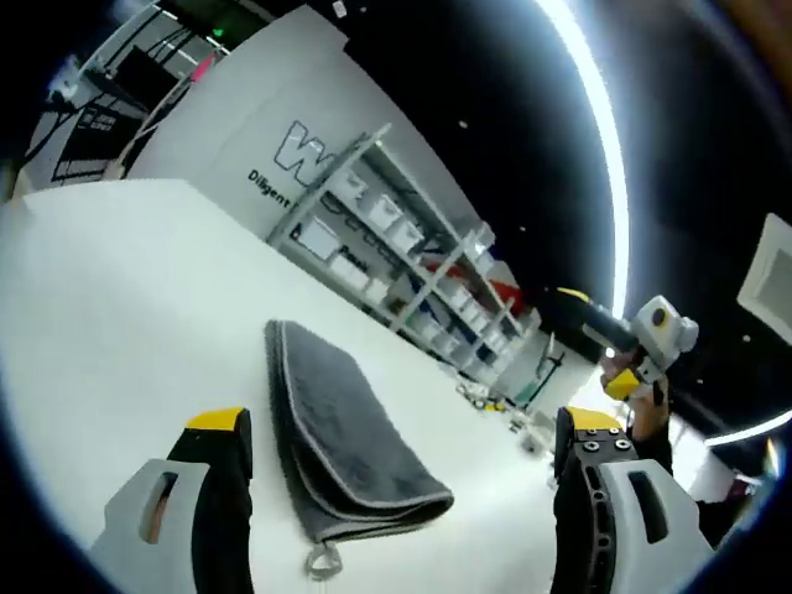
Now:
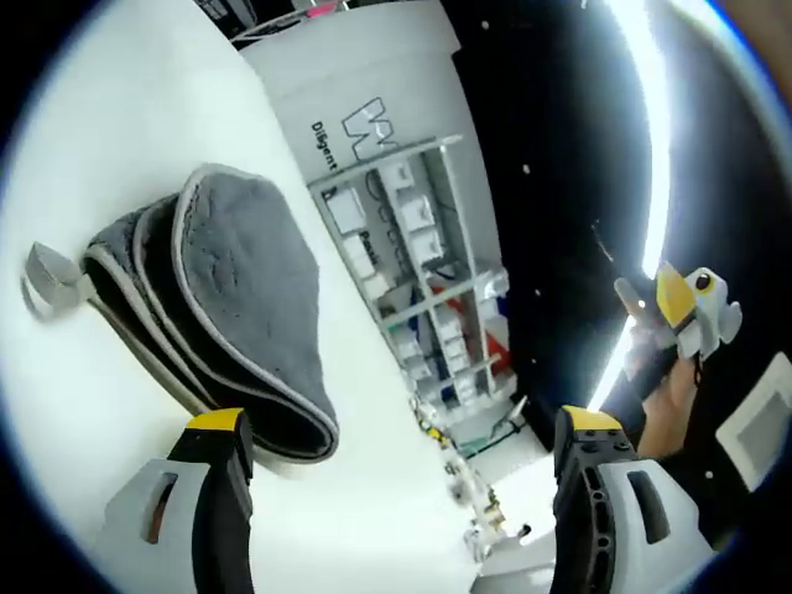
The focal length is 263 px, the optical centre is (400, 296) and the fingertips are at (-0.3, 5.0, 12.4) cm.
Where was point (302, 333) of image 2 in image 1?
[394, 441]
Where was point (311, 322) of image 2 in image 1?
[387, 423]
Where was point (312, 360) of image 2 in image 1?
[412, 458]
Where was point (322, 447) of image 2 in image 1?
[445, 505]
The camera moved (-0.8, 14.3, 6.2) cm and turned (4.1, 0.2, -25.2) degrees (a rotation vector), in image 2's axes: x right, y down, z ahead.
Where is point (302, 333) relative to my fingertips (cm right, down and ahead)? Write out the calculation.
Match in image 1: (394, 441)
Lens distortion: too large to triangulate
Estimated depth ≈ 20.7 cm
Right of the camera ≈ -8.2 cm
Down from the camera ≈ 3.1 cm
Offset = (right, down, depth) - fingertips = (-8.2, 3.1, 20.7) - (-0.3, 5.0, 12.4) = (-7.9, -1.9, 8.3) cm
Would closing now pinch that exact spot? no
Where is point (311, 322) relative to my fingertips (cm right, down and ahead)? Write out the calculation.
Match in image 1: (387, 423)
Lens distortion: too large to triangulate
Estimated depth ≈ 25.3 cm
Right of the camera ≈ -9.0 cm
Down from the camera ≈ 2.6 cm
Offset = (right, down, depth) - fingertips = (-9.0, 2.6, 25.3) - (-0.3, 5.0, 12.4) = (-8.7, -2.4, 12.9) cm
Would closing now pinch that exact spot? no
